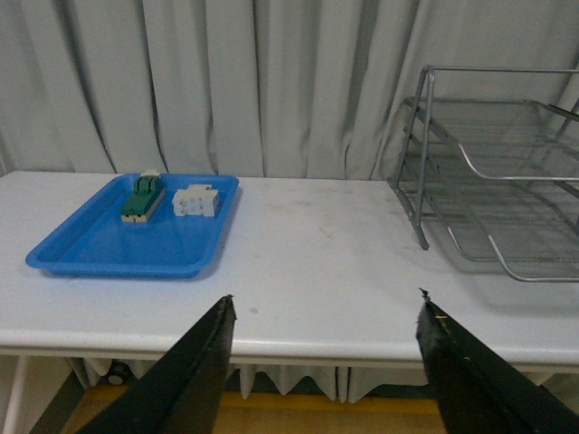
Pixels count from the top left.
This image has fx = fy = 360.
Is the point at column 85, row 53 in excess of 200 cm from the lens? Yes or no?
No

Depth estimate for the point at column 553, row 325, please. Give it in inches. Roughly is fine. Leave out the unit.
18

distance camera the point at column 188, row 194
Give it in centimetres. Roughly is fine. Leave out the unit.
65

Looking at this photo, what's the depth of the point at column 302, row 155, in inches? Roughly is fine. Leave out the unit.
30

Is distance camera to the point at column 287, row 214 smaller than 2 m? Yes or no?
Yes

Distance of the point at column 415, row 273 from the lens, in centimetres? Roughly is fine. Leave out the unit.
53

